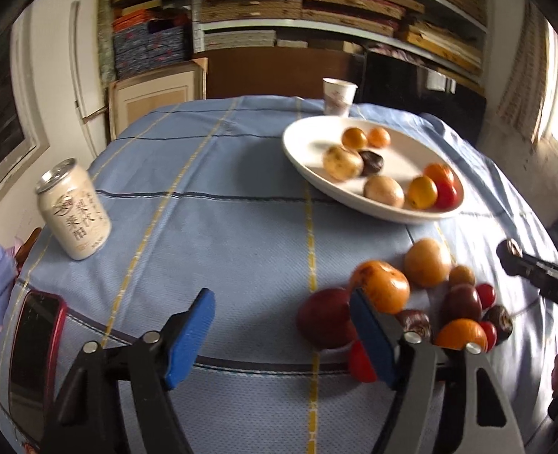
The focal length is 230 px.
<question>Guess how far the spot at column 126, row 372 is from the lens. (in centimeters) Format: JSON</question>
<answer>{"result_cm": 5.3}</answer>
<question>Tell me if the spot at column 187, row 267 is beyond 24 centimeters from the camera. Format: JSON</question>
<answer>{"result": false}</answer>
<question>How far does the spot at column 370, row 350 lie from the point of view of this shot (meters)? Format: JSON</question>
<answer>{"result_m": 0.077}</answer>
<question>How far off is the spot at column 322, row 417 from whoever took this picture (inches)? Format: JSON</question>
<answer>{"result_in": 3.9}</answer>
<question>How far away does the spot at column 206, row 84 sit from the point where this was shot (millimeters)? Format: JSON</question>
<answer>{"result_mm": 1057}</answer>
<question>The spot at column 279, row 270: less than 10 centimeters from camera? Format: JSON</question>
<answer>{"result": false}</answer>
